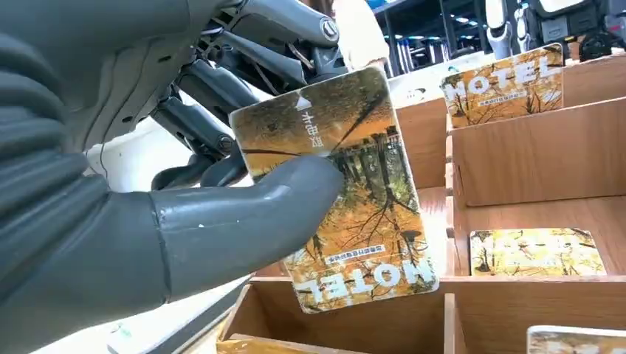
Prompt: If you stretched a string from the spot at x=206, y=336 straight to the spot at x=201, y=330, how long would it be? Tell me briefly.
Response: Just about 0.7 cm.

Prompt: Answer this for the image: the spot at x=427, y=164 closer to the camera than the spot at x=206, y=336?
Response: Yes.

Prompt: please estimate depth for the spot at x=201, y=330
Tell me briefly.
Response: 26.6 cm, roughly.

